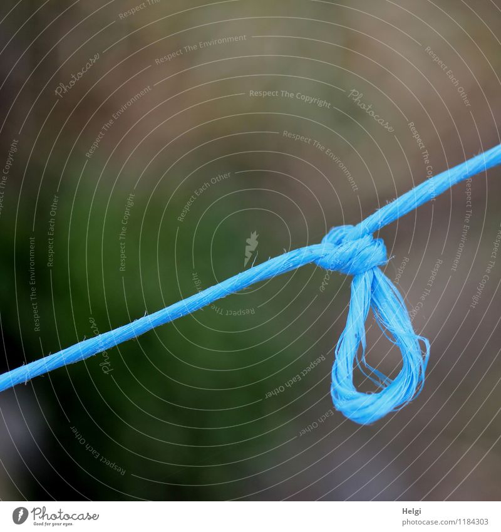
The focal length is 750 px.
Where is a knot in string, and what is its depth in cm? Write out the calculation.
Pixel: (352, 336)
Edges: (351, 225), (384, 413)
Apparent size = sqrt((384 - 351)**2 + (413 - 225)**2) = 191 px
Physical size ~ 4.0 cm
Depth = focal length * physical size / apparent size = 750 * 4.0 / 191 = 15.7 cm
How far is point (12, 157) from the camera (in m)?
0.18
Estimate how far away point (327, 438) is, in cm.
19.3
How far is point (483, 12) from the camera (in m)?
0.18
